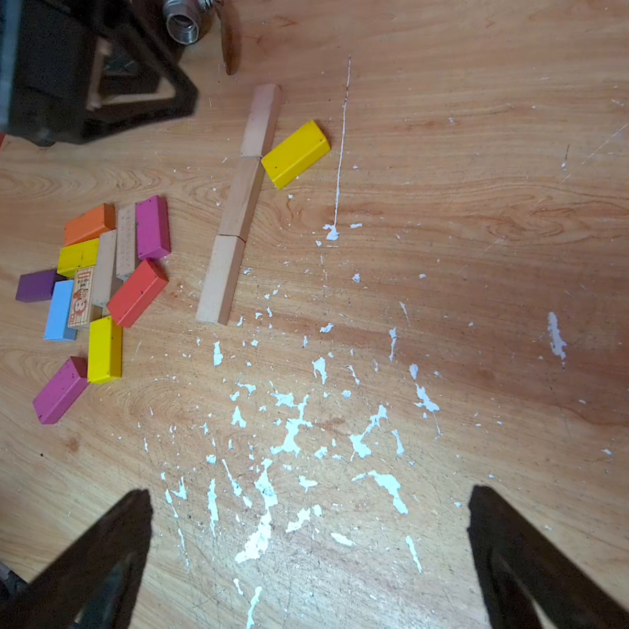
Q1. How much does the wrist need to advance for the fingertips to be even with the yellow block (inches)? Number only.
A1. 11.1

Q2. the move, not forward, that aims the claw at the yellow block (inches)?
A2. left by 0.7, then up by 2.4

